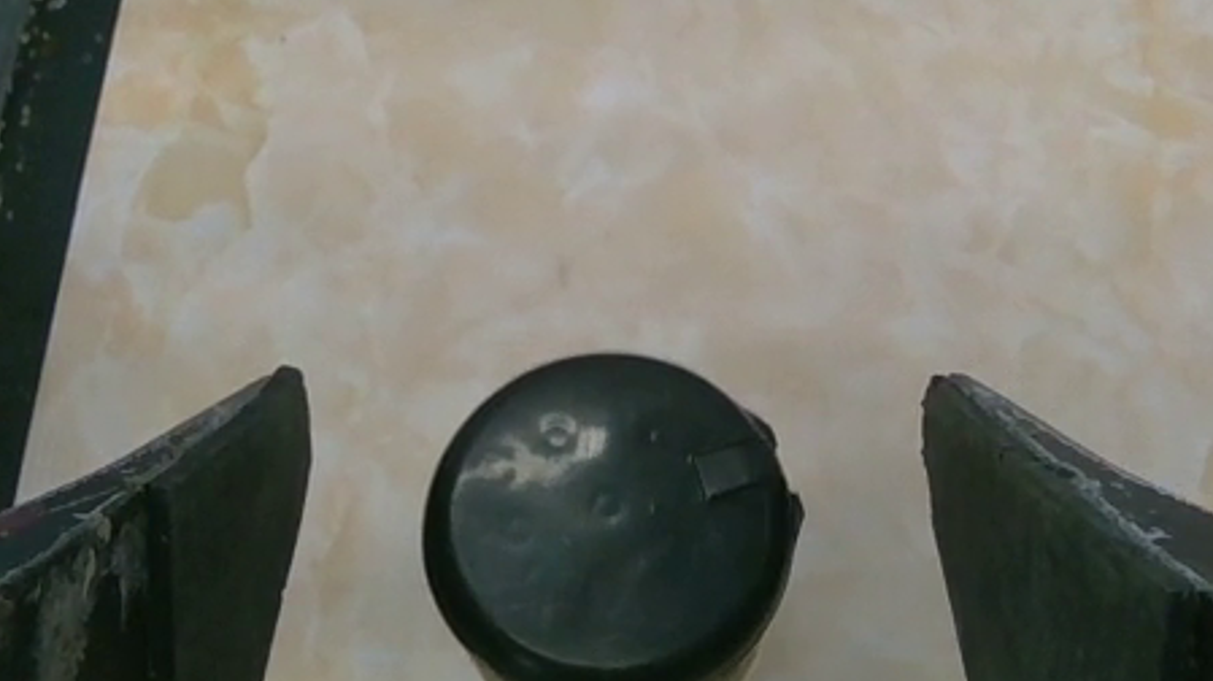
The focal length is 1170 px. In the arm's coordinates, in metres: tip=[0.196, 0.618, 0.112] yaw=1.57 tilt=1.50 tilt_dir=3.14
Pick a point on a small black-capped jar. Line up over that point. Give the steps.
Small black-capped jar: at (609, 514)
Going straight down, the gripper lands at: (615, 406)
Error right in the picture ≈ -0.001 m
Error up in the picture ≈ -0.021 m
Picture right, in the arm's axes = (cos(yaw), sin(yaw)) = (cos(1.57), sin(1.57)) = (0.001, 1.000)
Picture up, in the arm's axes = (-sin(yaw), cos(yaw)) = (-1.000, 0.001)
Move = error right × picture right + error up × picture up = -0.001 × (0.001, 1.000) + (-0.021) × (-1.000, 0.001) = (0.021, -0.001) m
Target = tip + move = (0.196, 0.618) + (0.021, -0.001) = (0.217, 0.617) m
Length of the move = √(0.021² + (-0.001)²) = 0.021 m
Already lined up (within 0.02 m)? 0.021 ≥ 0.02, so no
